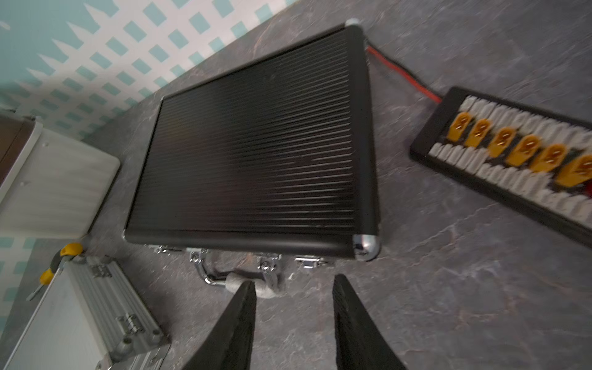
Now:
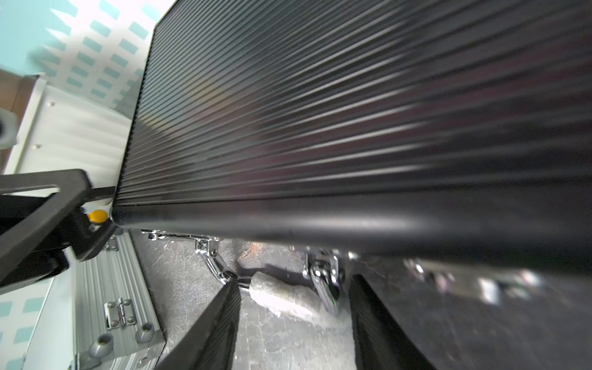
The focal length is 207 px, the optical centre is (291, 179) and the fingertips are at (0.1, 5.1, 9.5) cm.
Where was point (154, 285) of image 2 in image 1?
[153, 302]
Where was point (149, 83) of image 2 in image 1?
[157, 140]
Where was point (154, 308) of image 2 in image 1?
[155, 320]
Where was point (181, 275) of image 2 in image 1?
[184, 288]
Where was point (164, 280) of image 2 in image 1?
[165, 295]
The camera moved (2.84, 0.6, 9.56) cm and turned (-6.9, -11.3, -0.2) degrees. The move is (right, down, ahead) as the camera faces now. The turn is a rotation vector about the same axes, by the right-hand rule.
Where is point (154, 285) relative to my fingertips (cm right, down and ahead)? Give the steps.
In image 1: (153, 302)
Lens distortion: small
Corrected for the turn = (153, 302) rotated by (6.9, 11.3, 0.2) degrees = (211, 260)
Disparity in x = 211 − 154 = 57 px
Pixels from centre = 211 − 291 = -80 px
Depth = (focal length × move right − pixels from centre × move ahead) / disparity = (207 × 2.84 − (-80) × 9.56) / 57 = (587.88 − (-764.8)) / 57 = 1352.68 / 57 = 23.7 cm
Right of the camera ≈ -15.7 cm
Down from the camera ≈ 11.4 cm
From the fingertips = (right, down, depth) − fingertips = (-15.7, 11.4, 23.7) − (0.1, 5.1, 9.5) = (-15.8, 6.3, 14.2) cm
Between the fingers? no
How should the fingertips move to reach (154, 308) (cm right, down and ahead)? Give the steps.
In image 1: (155, 320)
Lens distortion: small
Corrected for the turn = (155, 320) rotated by (6.9, 11.3, 0.2) degrees = (214, 275)
Disparity in x = 214 − 154 = 60 px
Pixels from centre = 214 − 291 = -77 px
Depth = (focal length × move right − pixels from centre × move ahead) / disparity = (207 × 2.84 − (-77) × 9.56) / 60 = (587.88 − (-736.12)) / 60 = 1324 / 60 = 22.1 cm
Right of the camera ≈ -14.7 cm
Down from the camera ≈ 12.8 cm
From the fingertips = (right, down, depth) − fingertips = (-14.7, 12.8, 22.1) − (0.1, 5.1, 9.5) = (-14.8, 7.7, 12.6) cm
Between the fingers? no
